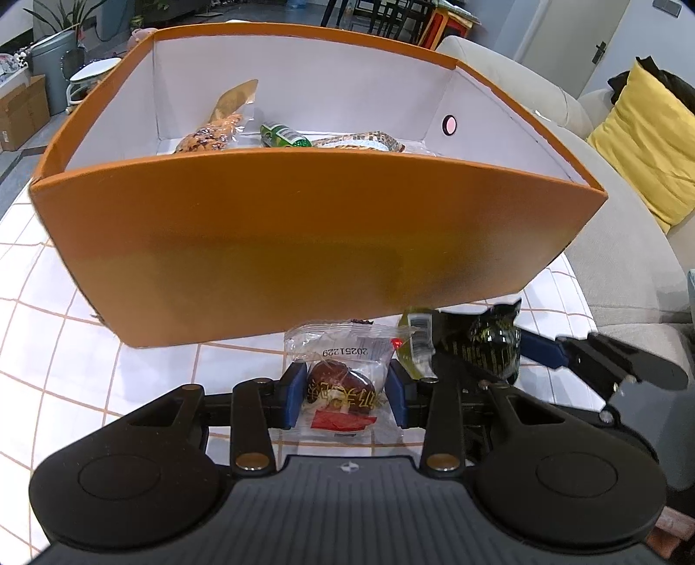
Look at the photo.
[request] distance camera the orange box at pixel (278, 244)
Use a full sentence.
[reply] Seen from the camera, the orange box at pixel (278, 244) lies at a depth of 114 millimeters.
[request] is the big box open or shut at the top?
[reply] open at the top
[request] Would the beige sofa at pixel (617, 244) be farther from the viewpoint than the point at pixel (361, 140)? Answer yes or no.
[reply] Yes
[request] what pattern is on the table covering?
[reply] It's white with a grid of thin brownish lines.
[request] Estimate the distance between the camera and the green packet at pixel (282, 136). Use a full sentence.
[reply] From the lens, the green packet at pixel (282, 136) is about 225 millimeters away.
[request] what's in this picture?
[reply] A black gripper with blue-lined jaws is at a clear-wrapped snack in front of an open orange box holding more packets, with a second gripper near a dark green packet and a sofa behind.
